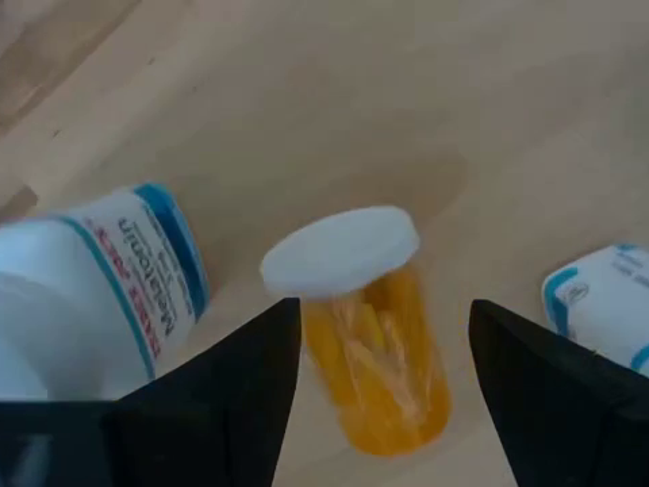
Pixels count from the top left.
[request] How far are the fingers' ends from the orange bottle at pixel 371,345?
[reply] 1.3 cm
